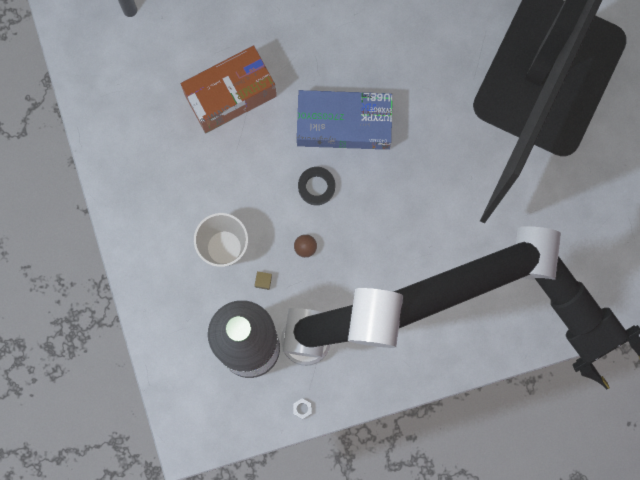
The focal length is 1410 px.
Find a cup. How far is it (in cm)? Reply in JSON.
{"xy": [220, 239], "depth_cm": 206.8}
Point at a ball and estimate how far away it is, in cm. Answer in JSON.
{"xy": [305, 246], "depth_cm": 203.6}
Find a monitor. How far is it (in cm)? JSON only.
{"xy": [527, 77], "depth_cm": 208.5}
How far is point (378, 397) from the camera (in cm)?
203.7
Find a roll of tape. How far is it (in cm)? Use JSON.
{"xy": [316, 173], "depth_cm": 206.8}
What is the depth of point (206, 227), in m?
2.020
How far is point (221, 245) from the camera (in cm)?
206.6
